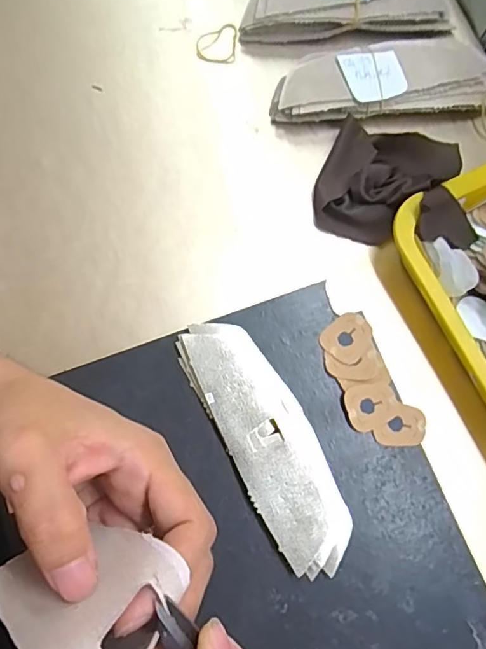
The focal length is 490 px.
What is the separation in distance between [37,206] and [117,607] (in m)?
0.363

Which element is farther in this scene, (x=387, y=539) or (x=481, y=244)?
(x=481, y=244)

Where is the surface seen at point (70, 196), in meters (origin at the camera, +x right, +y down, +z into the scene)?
(-0.153, -0.112, 0.431)

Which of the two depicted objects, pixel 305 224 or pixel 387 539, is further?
pixel 305 224

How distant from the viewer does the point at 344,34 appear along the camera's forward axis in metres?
0.473

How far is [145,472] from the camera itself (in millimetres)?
186

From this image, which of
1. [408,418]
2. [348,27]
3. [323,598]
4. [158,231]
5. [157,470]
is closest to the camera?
[157,470]

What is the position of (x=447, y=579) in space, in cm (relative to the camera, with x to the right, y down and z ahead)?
(14.5, 18.1, 35.3)

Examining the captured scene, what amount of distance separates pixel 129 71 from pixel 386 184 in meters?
0.258

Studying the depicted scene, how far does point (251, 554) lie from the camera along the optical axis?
34.7cm

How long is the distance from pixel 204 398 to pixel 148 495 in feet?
0.589

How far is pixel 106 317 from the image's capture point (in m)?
0.400

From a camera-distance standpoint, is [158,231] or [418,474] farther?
[158,231]

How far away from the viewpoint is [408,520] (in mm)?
360

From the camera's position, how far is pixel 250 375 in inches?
14.46

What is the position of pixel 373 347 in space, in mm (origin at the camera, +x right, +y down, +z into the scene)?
(100, 18, 384)

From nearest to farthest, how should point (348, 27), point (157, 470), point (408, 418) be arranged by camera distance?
point (157, 470), point (408, 418), point (348, 27)

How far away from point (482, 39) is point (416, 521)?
1.490 ft

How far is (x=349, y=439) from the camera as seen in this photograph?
37.1cm

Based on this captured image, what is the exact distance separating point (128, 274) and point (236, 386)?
13.7 centimetres

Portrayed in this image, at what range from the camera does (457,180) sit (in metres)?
0.414

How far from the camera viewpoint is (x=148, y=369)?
37.1 cm

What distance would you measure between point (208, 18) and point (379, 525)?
18.55 inches
